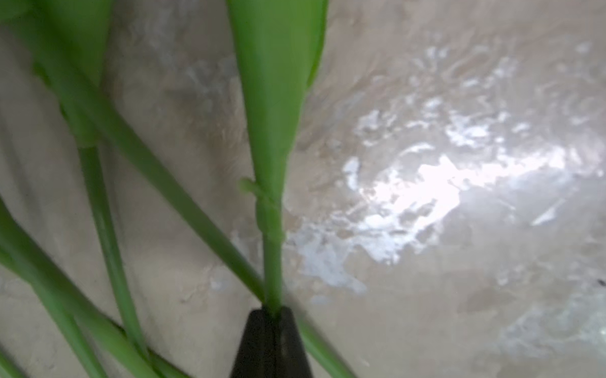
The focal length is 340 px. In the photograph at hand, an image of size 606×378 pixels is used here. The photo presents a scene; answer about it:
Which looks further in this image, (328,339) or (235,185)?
(328,339)

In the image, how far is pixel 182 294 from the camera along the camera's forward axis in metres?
0.12

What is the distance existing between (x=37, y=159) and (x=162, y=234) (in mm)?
41

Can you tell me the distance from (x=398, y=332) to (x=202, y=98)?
3.88 inches

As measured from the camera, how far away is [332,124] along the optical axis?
87 millimetres

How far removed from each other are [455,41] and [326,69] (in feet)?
0.10

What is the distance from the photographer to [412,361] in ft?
0.45

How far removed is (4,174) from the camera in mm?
93

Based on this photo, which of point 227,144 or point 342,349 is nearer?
point 227,144

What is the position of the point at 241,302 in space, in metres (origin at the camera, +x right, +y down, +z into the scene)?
(-0.022, 0.035, 0.120)

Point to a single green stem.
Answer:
(271, 257)

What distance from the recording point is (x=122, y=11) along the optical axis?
70mm

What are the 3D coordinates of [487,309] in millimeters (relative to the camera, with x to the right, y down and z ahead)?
(58, 34, 121)

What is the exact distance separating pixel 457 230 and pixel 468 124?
3.1 centimetres

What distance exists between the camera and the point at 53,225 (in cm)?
10.3

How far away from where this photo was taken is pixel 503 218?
0.337 ft

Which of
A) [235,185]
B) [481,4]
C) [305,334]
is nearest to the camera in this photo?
[481,4]

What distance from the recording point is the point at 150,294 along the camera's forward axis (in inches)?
4.67
